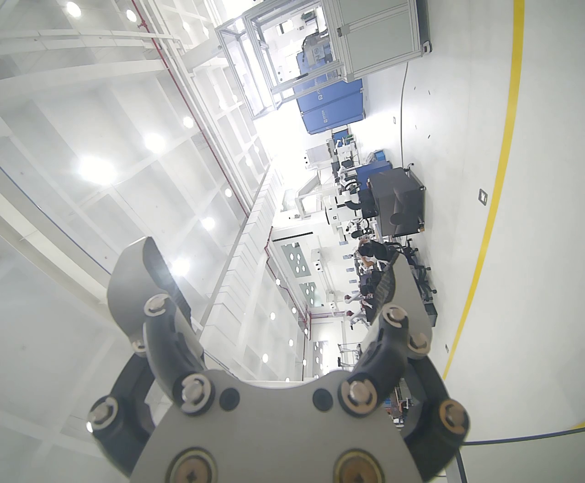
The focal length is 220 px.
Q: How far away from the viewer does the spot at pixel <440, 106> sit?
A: 185.6cm
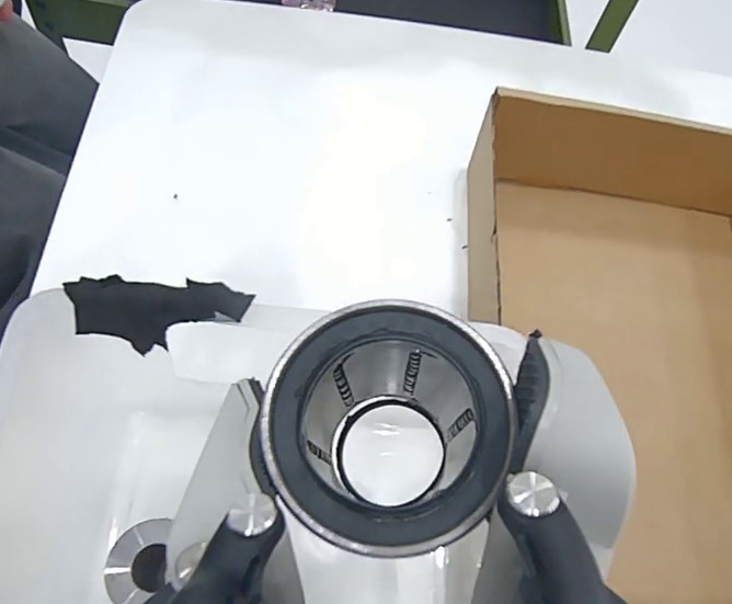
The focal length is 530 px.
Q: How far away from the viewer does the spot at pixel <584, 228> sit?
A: 36.0cm
